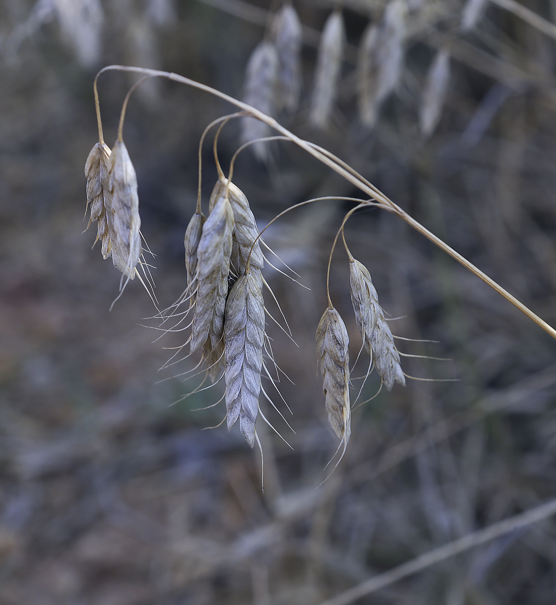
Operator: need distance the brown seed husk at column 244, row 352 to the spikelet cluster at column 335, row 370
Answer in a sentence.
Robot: It's about 0.5 inches.
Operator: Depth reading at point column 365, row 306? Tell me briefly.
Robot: 3.4 inches from the camera.
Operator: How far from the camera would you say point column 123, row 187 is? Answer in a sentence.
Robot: It's roughly 3.2 inches from the lens.
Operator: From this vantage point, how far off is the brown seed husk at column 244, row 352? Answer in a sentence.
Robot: The camera is 3.3 inches from the brown seed husk at column 244, row 352.
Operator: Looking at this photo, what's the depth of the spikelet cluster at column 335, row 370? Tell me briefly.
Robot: Depth: 3.4 inches.
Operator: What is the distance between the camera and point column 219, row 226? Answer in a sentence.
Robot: That's 3.1 inches.
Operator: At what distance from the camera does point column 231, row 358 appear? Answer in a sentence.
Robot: The camera is 3.3 inches from point column 231, row 358.
